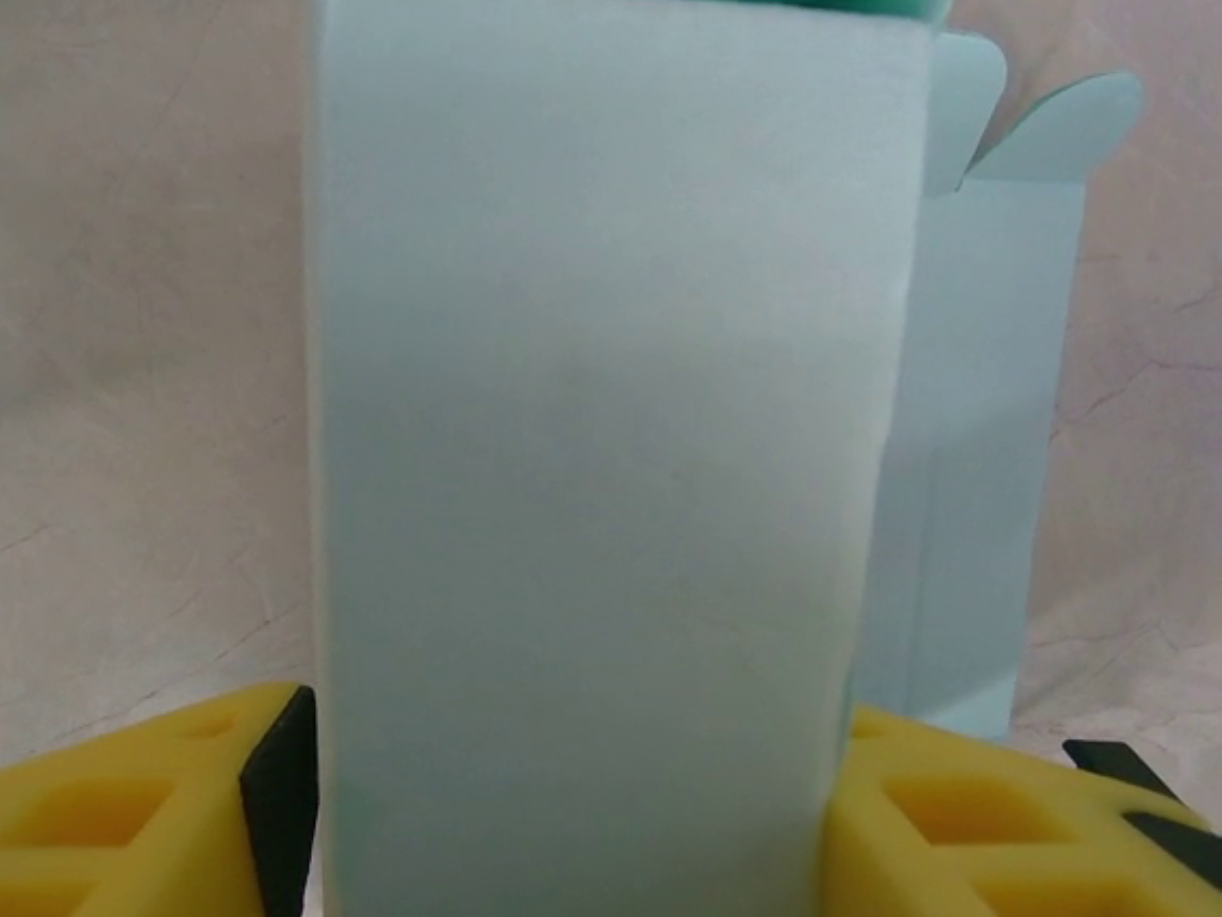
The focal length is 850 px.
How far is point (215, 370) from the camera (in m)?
0.141
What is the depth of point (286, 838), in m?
0.082
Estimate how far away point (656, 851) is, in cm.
6.6
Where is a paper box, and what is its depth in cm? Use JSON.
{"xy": [606, 427], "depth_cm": 5.9}
